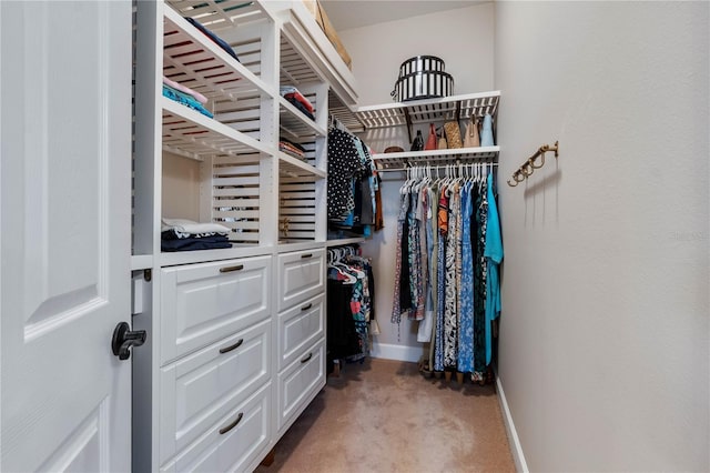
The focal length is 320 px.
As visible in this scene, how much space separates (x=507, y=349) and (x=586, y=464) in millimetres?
1147

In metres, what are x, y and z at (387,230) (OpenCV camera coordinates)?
(0.29, -0.05, 2.79)

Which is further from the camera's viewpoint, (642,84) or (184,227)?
(184,227)

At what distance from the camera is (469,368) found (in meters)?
2.09

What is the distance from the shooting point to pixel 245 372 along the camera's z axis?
4.17ft

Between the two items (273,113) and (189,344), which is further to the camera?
(273,113)

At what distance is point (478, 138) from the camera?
2355 millimetres

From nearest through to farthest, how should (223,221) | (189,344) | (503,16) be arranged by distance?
(189,344) → (223,221) → (503,16)

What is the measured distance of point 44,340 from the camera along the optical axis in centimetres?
40

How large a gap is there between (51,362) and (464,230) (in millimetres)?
2054

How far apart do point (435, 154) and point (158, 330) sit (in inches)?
79.5

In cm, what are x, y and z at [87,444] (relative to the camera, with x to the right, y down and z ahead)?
(-44, 34, 52)

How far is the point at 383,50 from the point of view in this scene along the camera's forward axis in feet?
9.17

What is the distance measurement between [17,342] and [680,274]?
0.86m

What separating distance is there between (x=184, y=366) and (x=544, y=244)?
1273mm

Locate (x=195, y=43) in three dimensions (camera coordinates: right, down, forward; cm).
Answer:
(-53, -65, 107)

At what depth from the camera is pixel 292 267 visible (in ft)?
5.26

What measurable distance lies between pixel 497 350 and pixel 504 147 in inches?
55.1

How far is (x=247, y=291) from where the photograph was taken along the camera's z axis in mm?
1272

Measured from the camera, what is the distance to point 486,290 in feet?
6.86

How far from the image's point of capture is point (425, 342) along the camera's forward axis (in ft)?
8.42

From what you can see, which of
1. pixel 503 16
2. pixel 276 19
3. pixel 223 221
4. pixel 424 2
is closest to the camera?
pixel 276 19

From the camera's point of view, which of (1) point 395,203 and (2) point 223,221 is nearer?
(2) point 223,221
